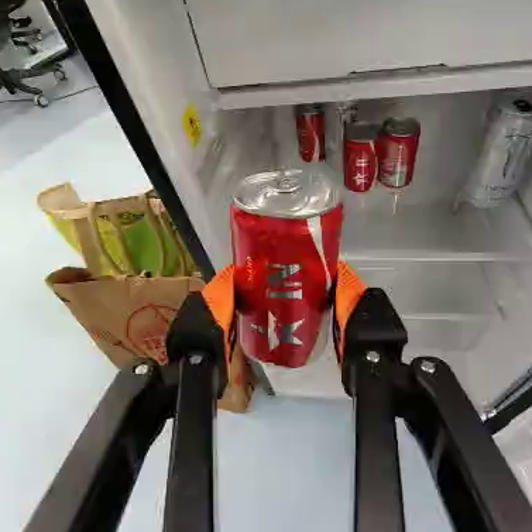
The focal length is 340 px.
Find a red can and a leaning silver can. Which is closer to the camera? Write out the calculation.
Red can: pixel (360, 164), depth ≈ 51.7 cm
Leaning silver can: pixel (507, 151), depth ≈ 43.4 cm
Compare the depths: 43.4 < 51.7
Closer: leaning silver can
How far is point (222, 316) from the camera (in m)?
0.149
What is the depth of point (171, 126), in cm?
26.1
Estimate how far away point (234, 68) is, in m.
0.285
